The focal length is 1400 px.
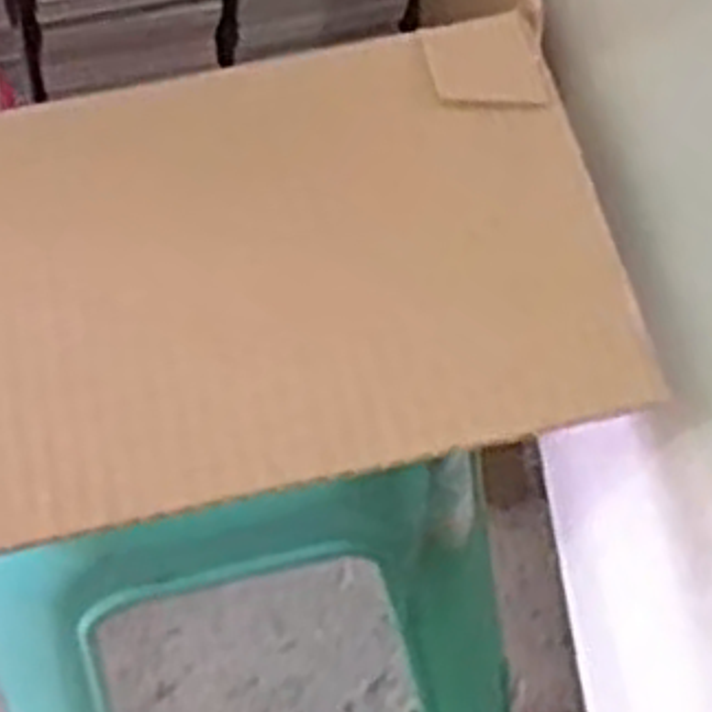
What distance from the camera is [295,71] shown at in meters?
0.427

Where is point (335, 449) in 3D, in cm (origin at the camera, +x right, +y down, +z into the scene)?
(-0.6, 2.5, 37.7)

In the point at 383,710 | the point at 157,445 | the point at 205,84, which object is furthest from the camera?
the point at 383,710

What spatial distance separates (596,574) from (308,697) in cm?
74.4

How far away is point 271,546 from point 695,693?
330 mm

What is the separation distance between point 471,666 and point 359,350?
53.9 centimetres

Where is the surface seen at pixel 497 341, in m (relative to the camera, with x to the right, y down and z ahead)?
(0.039, -0.004, 0.385)

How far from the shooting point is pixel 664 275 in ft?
1.397

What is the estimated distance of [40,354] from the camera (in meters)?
0.392

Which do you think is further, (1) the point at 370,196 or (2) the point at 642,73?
(2) the point at 642,73

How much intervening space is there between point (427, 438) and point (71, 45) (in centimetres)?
31.5

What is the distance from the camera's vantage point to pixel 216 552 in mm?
698

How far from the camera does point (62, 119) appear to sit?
42.0cm

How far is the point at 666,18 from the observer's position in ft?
1.590

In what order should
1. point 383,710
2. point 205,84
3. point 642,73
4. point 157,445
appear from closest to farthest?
point 157,445
point 205,84
point 642,73
point 383,710

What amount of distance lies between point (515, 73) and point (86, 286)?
0.476 ft

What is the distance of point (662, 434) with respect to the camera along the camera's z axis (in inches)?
16.48

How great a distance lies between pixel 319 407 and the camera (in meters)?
0.381

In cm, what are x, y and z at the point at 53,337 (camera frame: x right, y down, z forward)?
(-8.5, -0.5, 39.3)

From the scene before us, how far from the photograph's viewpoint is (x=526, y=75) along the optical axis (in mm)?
426

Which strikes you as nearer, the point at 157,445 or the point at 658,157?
the point at 157,445

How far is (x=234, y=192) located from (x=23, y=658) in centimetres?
41.7

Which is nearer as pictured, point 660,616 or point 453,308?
point 453,308
